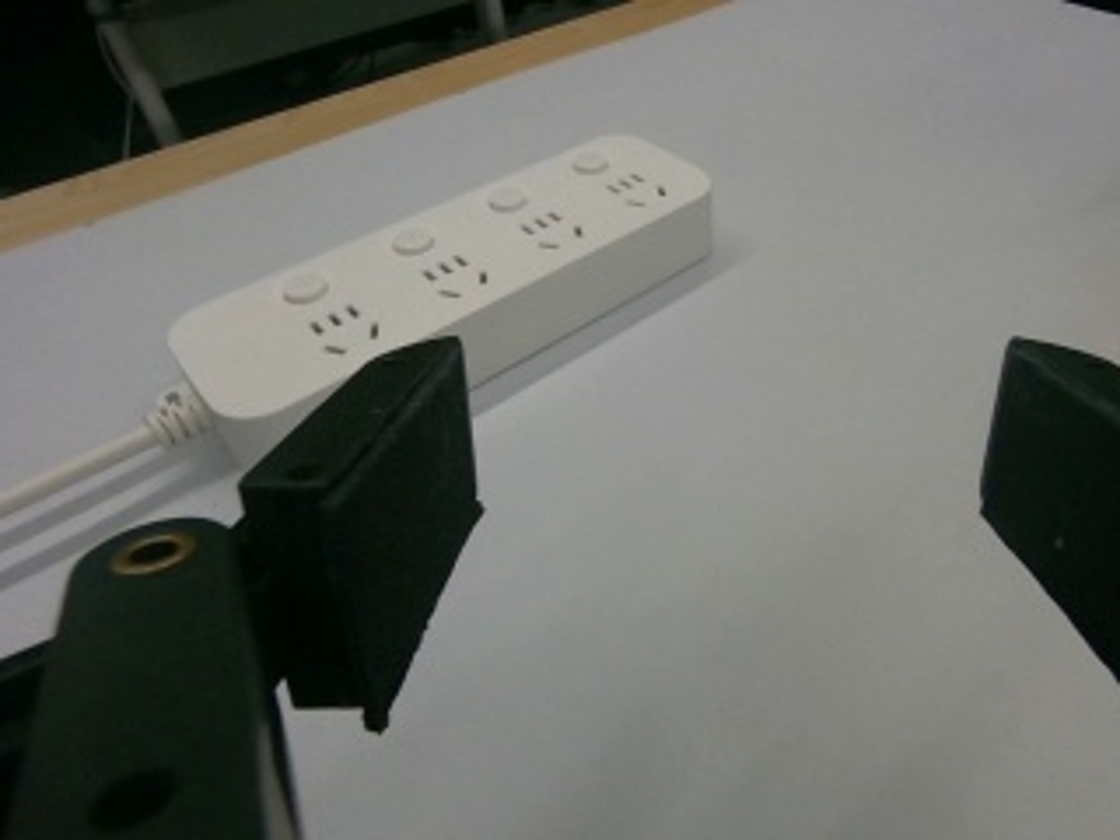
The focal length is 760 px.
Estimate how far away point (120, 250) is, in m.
0.342
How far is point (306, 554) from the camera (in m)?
0.073
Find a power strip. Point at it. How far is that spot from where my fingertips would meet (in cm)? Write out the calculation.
Where the fingertips would meet: at (709, 387), depth ~ 10.8 cm
Power strip: at (456, 278), depth ~ 27.0 cm
Forward = object depth - fingertip depth = 27.0 - 10.8 = 16.2 cm
Right of the fingertips ~ -8.3 cm
Down from the fingertips ~ -4.6 cm
Straight-line distance = sqrt(forward**2 + right**2 + down**2) = sqrt(16.2**2 + (-8.3)**2 + (-4.6)**2) = 18.8 cm
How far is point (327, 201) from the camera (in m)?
0.367
